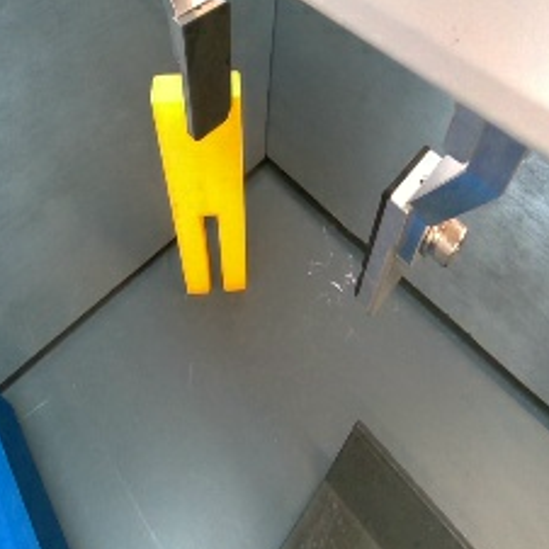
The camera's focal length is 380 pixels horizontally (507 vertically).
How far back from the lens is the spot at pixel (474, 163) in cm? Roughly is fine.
roughly 9 cm
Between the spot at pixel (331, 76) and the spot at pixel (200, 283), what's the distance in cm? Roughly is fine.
roughly 20 cm
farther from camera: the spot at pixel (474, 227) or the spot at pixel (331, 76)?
the spot at pixel (331, 76)
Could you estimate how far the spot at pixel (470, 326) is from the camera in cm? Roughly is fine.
roughly 31 cm
